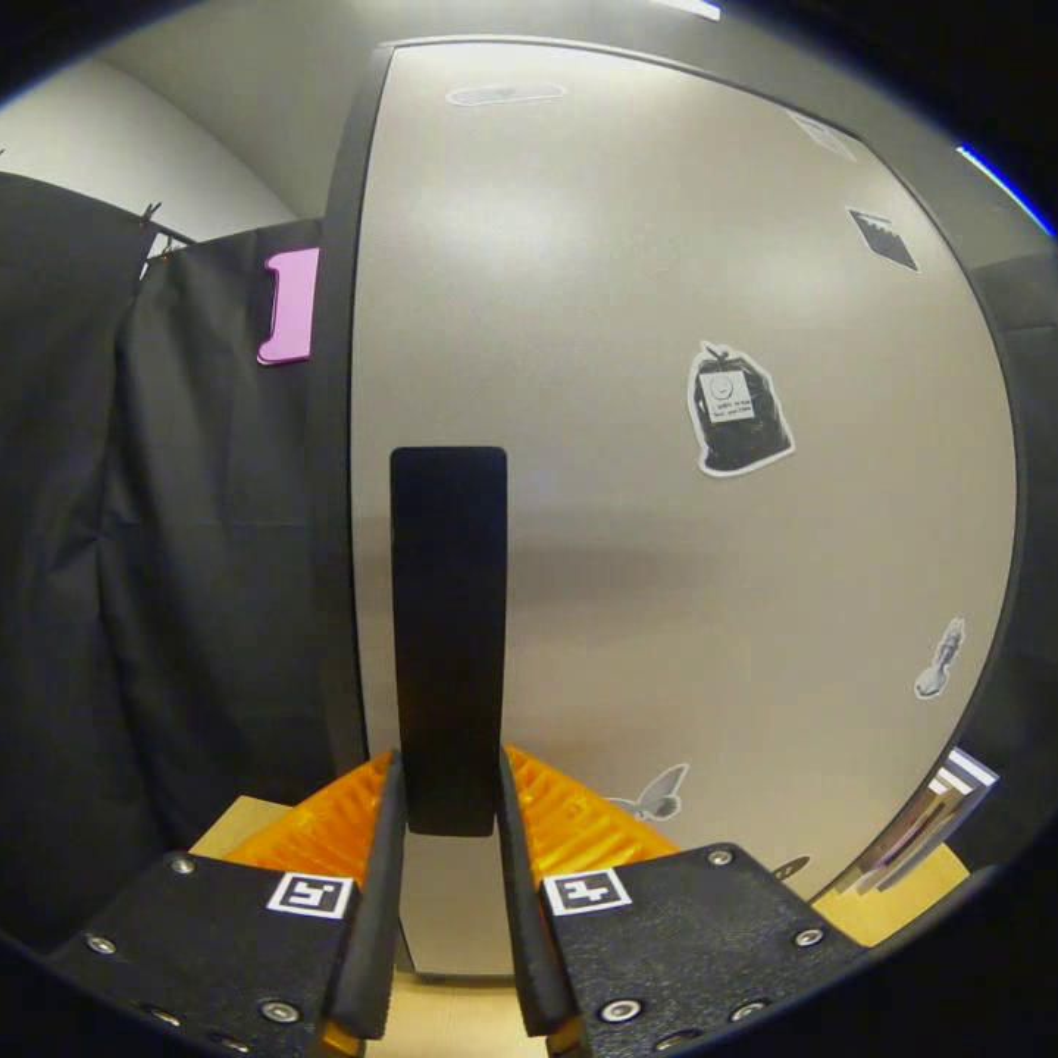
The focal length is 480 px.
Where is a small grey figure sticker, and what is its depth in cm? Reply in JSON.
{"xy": [657, 805], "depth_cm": 16.5}
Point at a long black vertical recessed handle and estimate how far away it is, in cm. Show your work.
Position in the image: (448, 479)
Edges: (396, 641), (503, 641)
Span in the image = 503 - 396 = 107 px
Physical span ≈ 2.8 cm
Distance from the camera = focal length * physical span / span in the image = 480 * 2.8 / 107 = 12.6 cm
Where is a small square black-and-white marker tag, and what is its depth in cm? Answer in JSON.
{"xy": [310, 894], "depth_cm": 6.0}
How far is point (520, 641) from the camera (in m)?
0.15
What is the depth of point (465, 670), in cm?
12.2
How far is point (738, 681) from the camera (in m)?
0.15
